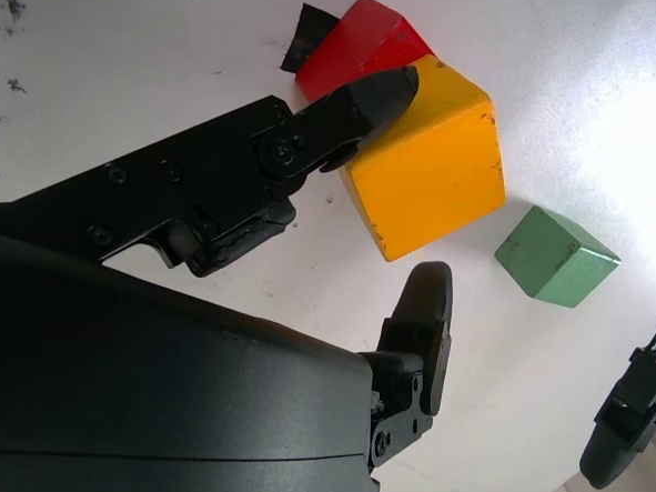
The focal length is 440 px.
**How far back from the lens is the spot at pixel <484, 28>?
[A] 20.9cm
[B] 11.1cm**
A

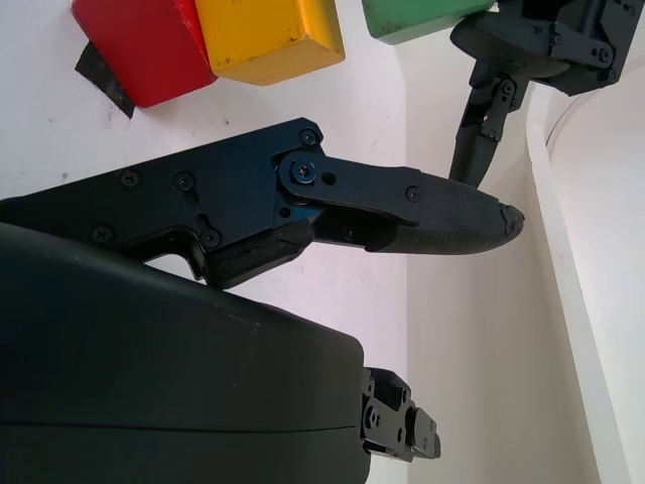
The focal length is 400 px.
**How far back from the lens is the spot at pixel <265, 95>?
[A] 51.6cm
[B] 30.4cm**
B

